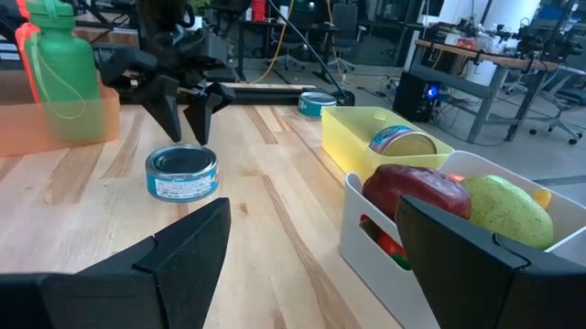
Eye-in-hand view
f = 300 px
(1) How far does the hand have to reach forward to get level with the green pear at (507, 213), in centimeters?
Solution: Roughly 10.0 cm ahead of the tips.
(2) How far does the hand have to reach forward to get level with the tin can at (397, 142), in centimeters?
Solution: Roughly 27.1 cm ahead of the tips.
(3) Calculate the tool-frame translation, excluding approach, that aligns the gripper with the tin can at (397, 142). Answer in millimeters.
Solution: It's 126 mm right and 54 mm down.
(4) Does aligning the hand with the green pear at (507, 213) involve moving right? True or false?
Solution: True
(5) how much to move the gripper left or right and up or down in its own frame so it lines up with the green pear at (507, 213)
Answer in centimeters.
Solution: You'd move 15.4 cm right and 5.9 cm down.
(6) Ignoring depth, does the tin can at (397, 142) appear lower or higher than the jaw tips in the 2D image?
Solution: In the 2D image, the tin can at (397, 142) appears higher than the jaw tips.
